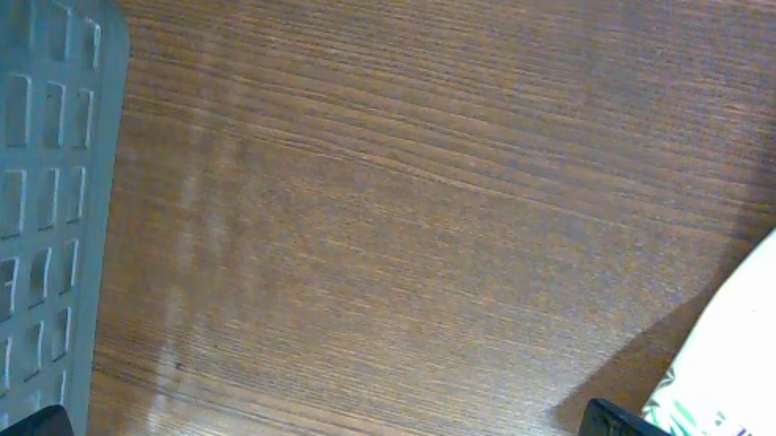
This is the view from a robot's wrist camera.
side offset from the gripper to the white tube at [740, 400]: 20.7cm to the right.
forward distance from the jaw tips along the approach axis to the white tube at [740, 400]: 12.5cm.
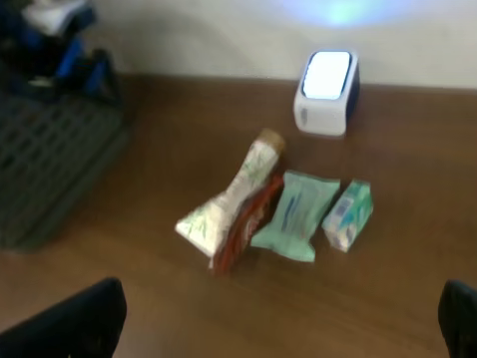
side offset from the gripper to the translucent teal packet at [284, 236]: 0.4cm to the right.
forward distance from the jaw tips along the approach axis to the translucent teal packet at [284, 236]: 26.8cm.
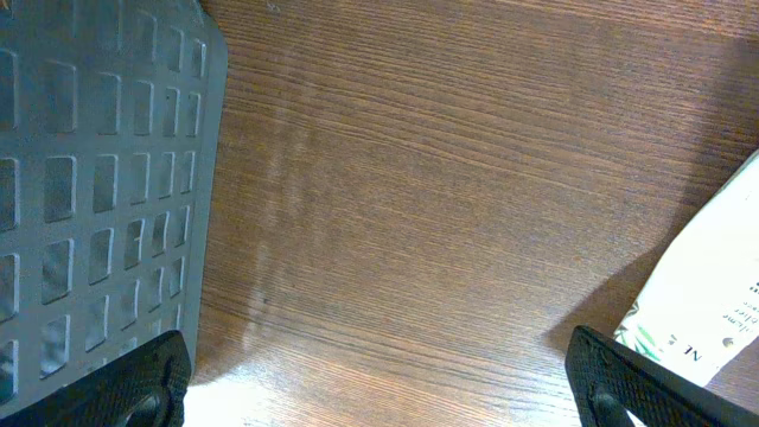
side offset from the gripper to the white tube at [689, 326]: 20.8cm to the right.
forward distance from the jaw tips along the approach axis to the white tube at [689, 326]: 12.6cm.
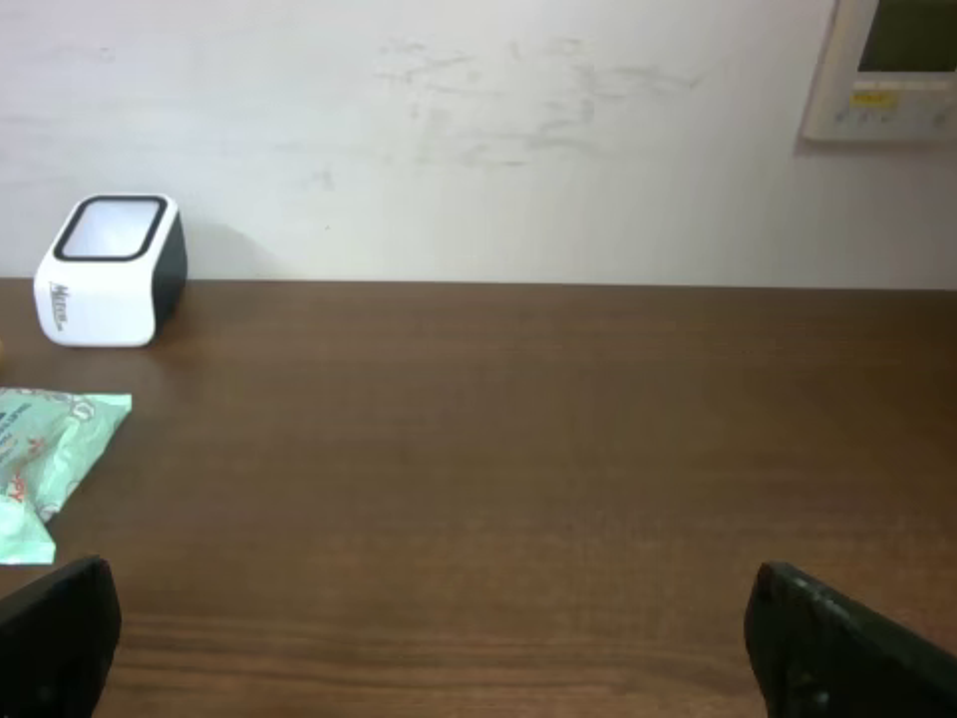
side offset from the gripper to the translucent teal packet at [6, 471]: 20.8cm to the left.
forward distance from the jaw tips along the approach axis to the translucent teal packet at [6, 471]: 19.0cm.
